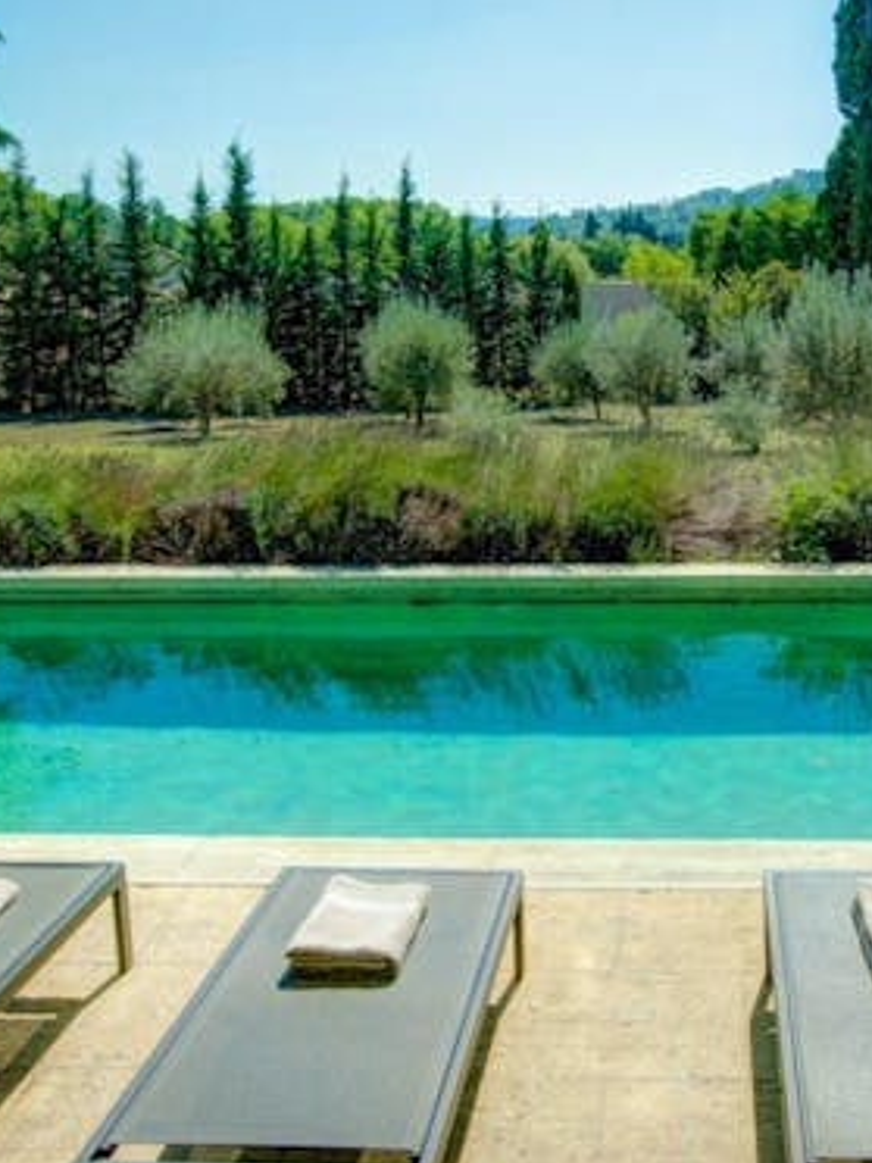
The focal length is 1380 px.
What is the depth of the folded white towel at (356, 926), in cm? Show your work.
Opposite edges: (287, 965), (427, 885)
Actual size ≈ 39.4 cm
Apparent size = sqrt((427 - 287)^2 + (965 - 885)^2) = 161 px
Depth = focal length * actual size / apparent size = 1380 * 39.4 / 161 = 337.7 cm
